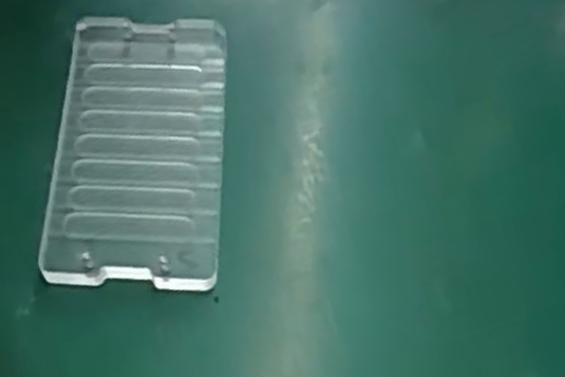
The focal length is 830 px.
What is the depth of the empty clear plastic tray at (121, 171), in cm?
35.2
